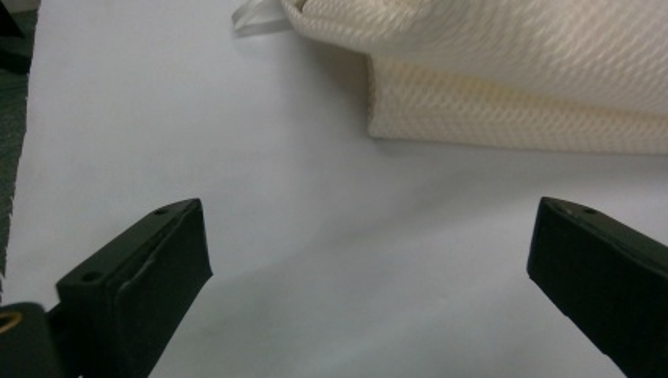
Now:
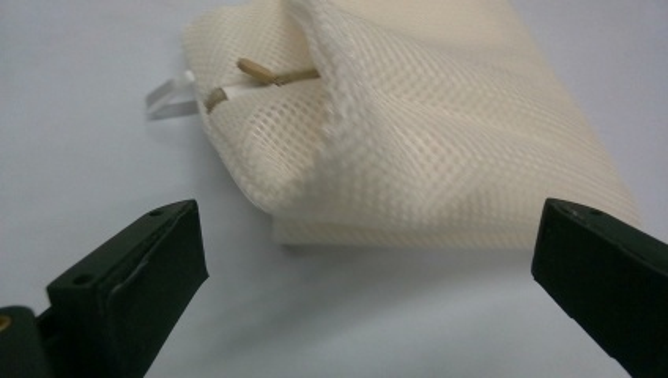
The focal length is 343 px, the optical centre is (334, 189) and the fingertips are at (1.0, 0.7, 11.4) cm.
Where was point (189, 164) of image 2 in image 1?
[278, 76]
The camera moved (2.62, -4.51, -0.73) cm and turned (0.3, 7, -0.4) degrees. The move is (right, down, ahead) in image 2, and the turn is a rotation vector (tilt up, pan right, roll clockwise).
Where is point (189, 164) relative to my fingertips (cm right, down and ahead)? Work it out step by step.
Match in image 1: (278, 76)
Lens distortion: small
Without the rotation = (278, 76) rotated by (-0.3, -7, 0.4) degrees = (235, 74)
Shift in y = 74 - 164 = -90 px
Pixels from centre = 74 - 189 = -115 px
Depth = (focal length · move down - pixels from centre · move ahead) / shift = (343 · (-4.51) - (-115) · (-0.73)) / (-90) = (-1546.93 - 83.95) / (-90) = -1630.88 / (-90) = 18.1 cm
Right of the camera = (x - centre x) · depth / focal length = (189 - 334) · 18.1 / 343 = -7.7 cm
Down from the camera = (y - centre y) · depth / focal length = (164 - 189) · 18.1 / 343 = -1.3 cm
Offset = (right, down, depth) - fingertips = (-7.7, -1.3, 18.1) - (1.0, 0.7, 11.4) = (-8.7, -2.0, 6.7) cm
Would closing now pinch that exact spot? no
